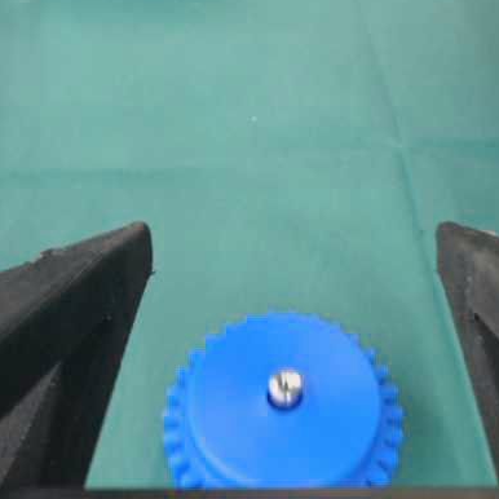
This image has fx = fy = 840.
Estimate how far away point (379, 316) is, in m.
0.354
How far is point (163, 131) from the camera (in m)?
0.417
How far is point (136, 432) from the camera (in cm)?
31.7
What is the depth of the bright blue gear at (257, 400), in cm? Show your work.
Real size ≈ 8.2 cm
Edge pixels: (167, 401), (397, 399)
Size in pixels = sqrt((397 - 167)^2 + (401 - 399)^2) = 230 px
Depth = focal length * real size / size in pixels = 840 * 8.2 / 230 = 29.9 cm
